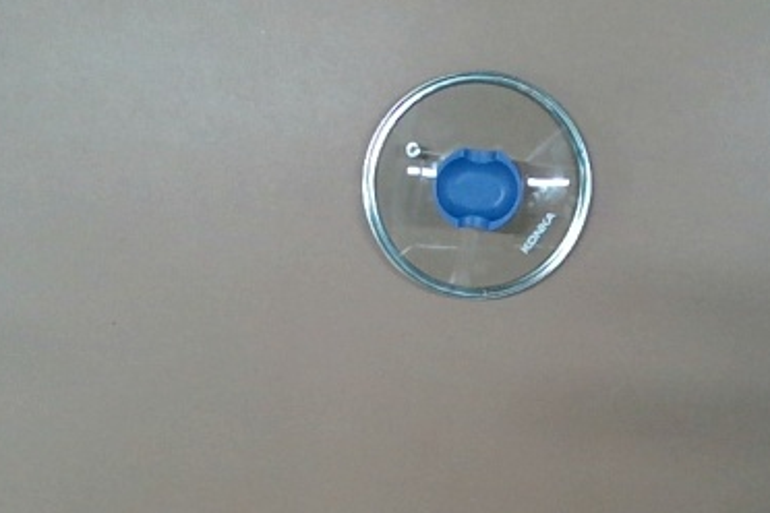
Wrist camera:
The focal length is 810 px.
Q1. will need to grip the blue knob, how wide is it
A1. 0.062 metres

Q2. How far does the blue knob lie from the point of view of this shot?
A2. 0.561 metres

